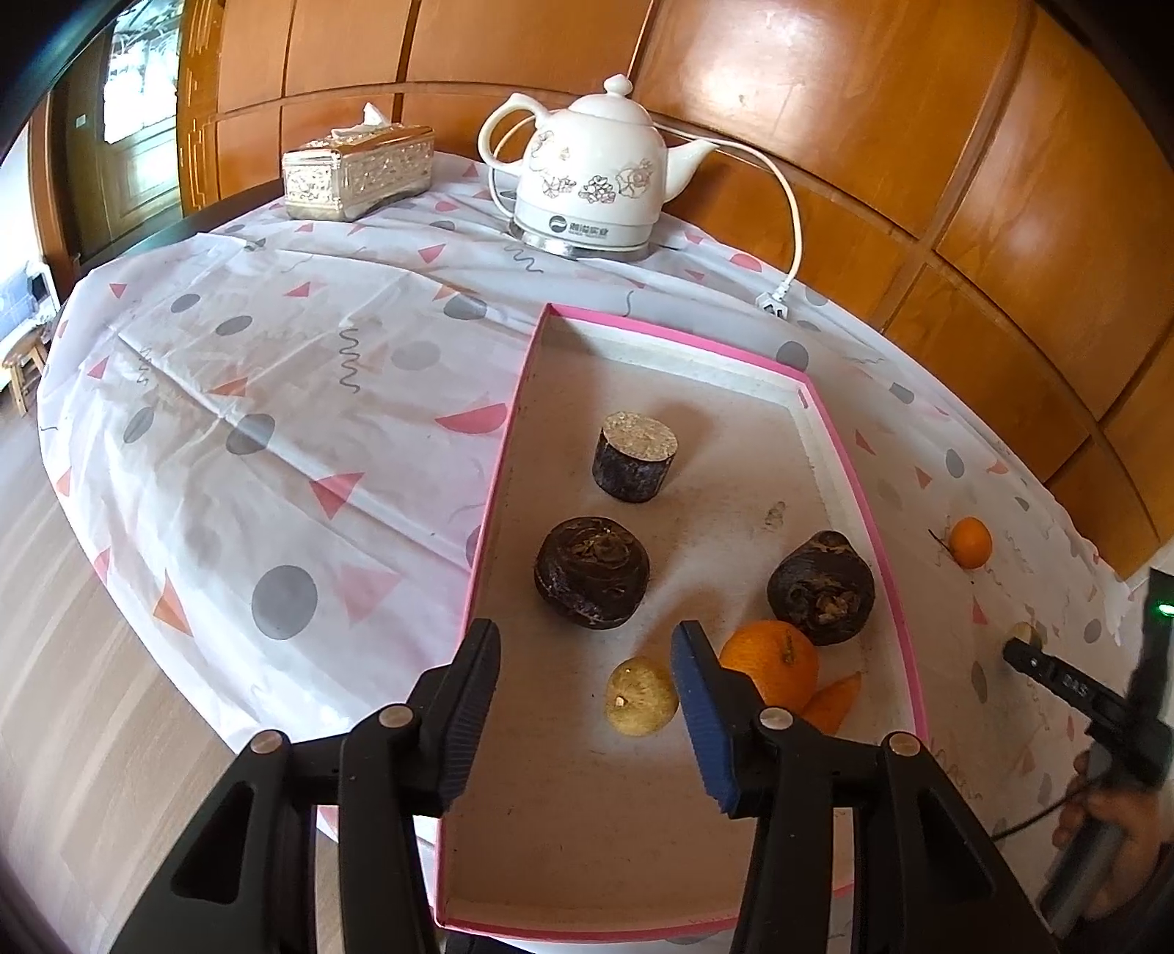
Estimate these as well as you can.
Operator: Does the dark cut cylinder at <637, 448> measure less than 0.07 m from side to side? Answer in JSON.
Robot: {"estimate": true}
